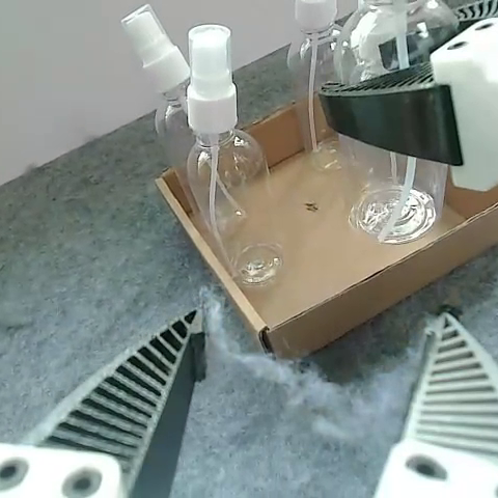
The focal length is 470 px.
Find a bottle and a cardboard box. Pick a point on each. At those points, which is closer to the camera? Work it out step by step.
Bottle: pixel (225, 158), depth ≈ 22.2 cm
Cardboard box: pixel (340, 277), depth ≈ 27.0 cm
Compare the depths: 22.2 < 27.0
Answer: bottle
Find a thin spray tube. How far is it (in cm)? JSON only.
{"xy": [400, 40], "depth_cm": 15.9}
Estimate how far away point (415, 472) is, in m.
0.071
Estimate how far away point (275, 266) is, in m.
0.288
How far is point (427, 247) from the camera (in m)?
0.227
